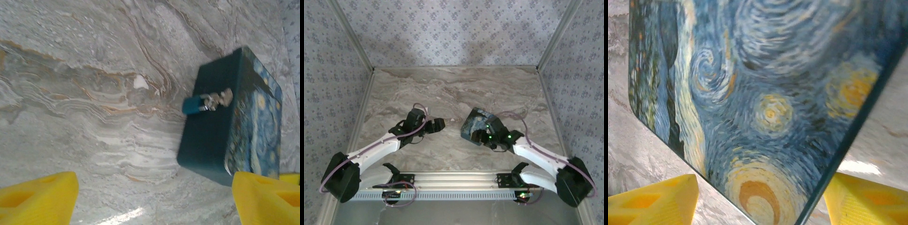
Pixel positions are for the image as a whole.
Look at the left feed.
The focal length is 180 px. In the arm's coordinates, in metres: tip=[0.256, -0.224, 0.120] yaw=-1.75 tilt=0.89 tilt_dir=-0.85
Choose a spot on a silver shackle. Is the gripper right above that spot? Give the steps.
Silver shackle: pixel (202, 108)
Spot straight below the gripper: (87, 167)
Offset right in the picture ≈ 0.128 m
Offset up in the picture ≈ 0.068 m
Picture right, in the arm's axes = (cos(yaw), sin(yaw)) = (cos(-1.75), sin(-1.75)) = (-0.178, -0.984)
Picture up, in the arm's axes = (-sin(yaw), cos(yaw)) = (0.984, -0.178)
Move = offset right × picture right + offset up × picture up = 0.128 × (-0.178, -0.984) + 0.068 × (0.984, -0.178) = (0.044, -0.138) m
Target = tip + move = (0.256, -0.224) + (0.044, -0.138) = (0.300, -0.362) m
Distance to move = √(0.044² + (-0.138)²) = 0.145 m
Lined up (within 0.02 m)? 0.145 ≥ 0.02, so no
